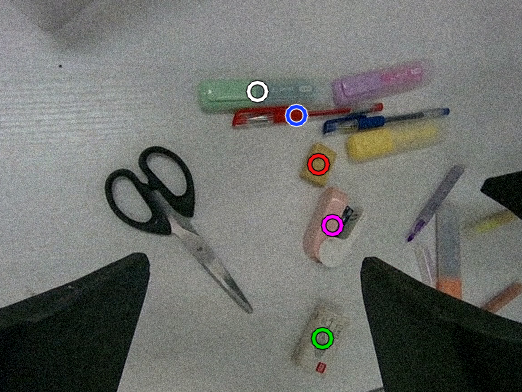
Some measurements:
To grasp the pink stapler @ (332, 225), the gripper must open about 4.2 centimeters.
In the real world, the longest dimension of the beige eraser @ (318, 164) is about 3.5 centimeters.
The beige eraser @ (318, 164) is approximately 2.5 centimeters in width.
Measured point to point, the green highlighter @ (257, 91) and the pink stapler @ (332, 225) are 12.7 centimeters apart.
